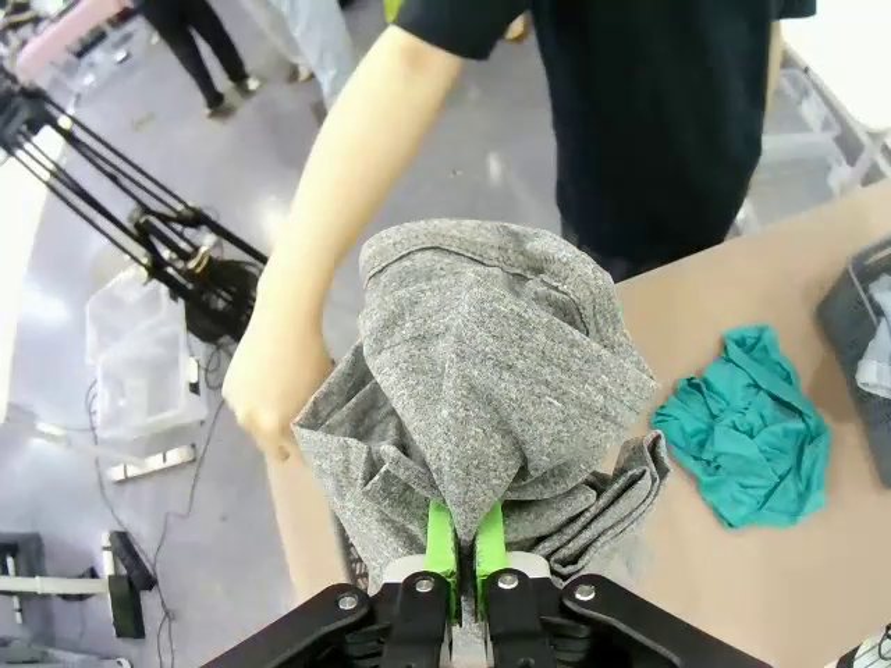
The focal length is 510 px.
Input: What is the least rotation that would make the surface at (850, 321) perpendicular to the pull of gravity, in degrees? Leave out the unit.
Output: 86
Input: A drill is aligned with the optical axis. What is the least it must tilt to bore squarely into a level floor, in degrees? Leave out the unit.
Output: 25
